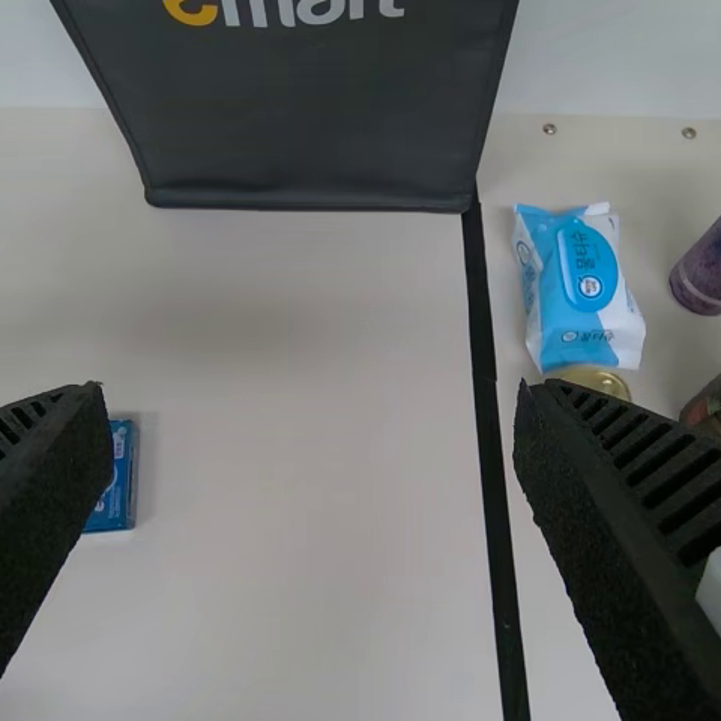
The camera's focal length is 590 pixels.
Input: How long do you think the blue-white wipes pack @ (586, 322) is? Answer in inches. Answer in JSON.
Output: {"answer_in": 5.0}
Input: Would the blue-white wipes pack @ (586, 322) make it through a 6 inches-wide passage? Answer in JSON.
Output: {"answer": true}
